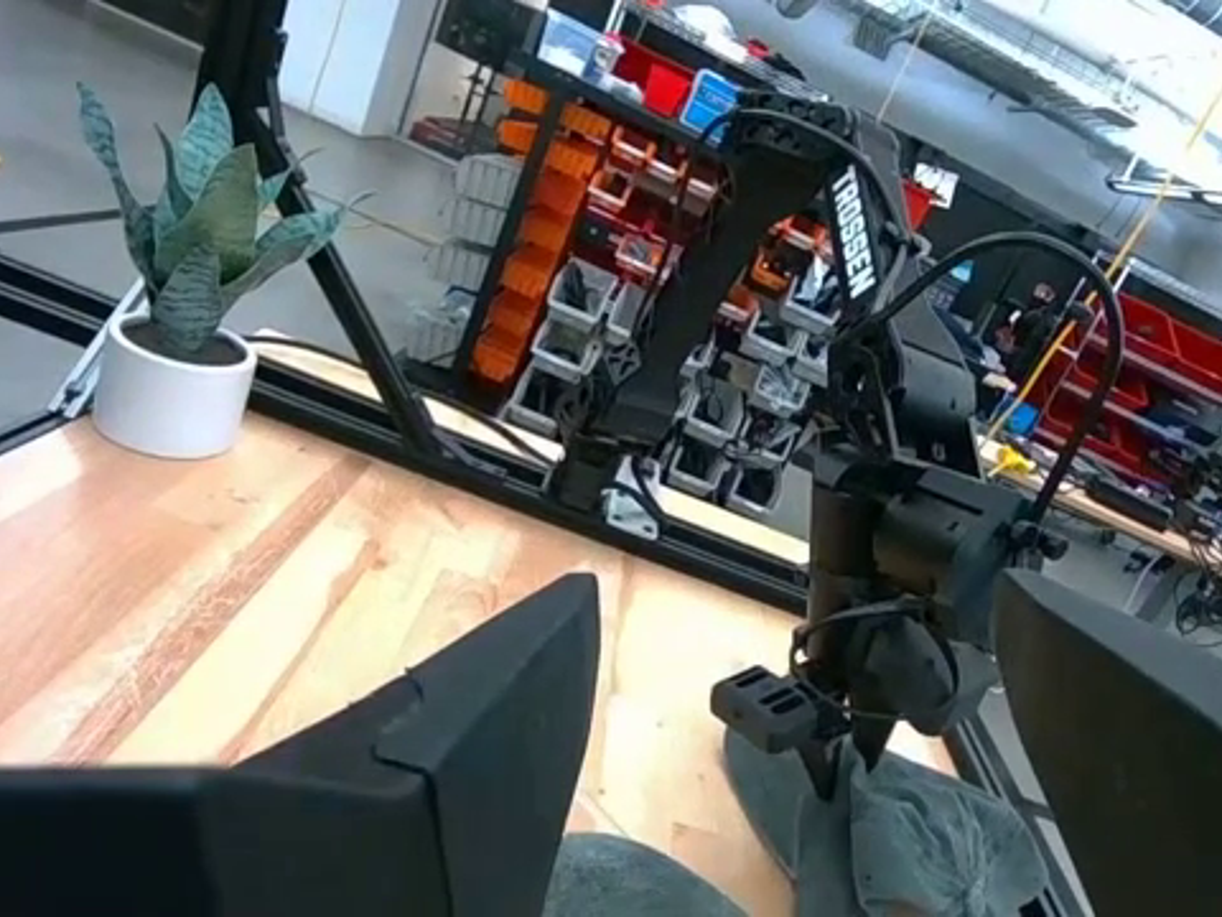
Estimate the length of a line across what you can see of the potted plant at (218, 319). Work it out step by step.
Physical size ≈ 26.8 cm
Endpoints: (208, 87), (225, 448)
Apparent size = √((225 - 208)² + (448 - 87)²) = 361 px
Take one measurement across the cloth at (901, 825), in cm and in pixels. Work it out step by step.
Physical size ≈ 17.2 cm
Endpoints: (754, 825), (1024, 825)
Apparent size = 1024 - 754 = 270 px
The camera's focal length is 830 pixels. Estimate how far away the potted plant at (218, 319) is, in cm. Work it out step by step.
Distance = focal length × physical size / apparent size = 830 × 26.8 / 361 = 61.6 cm
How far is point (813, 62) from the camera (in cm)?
497.4
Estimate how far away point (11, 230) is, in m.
2.53
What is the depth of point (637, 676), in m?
0.61
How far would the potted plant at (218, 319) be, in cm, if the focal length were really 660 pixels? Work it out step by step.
Distance = focal length × physical size / apparent size = 660 × 26.8 / 361 = 49.0 cm
